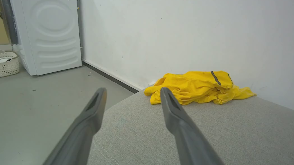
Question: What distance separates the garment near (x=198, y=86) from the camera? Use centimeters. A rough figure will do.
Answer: 40 cm

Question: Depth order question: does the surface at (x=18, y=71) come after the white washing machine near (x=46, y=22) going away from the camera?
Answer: yes

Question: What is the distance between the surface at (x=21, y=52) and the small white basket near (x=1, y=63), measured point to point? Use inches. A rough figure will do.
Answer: 8 in

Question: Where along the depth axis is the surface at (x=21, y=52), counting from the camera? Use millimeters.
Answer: 1063 mm

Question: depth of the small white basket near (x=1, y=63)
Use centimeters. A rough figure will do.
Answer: 105 cm

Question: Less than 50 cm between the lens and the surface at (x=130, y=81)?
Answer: no

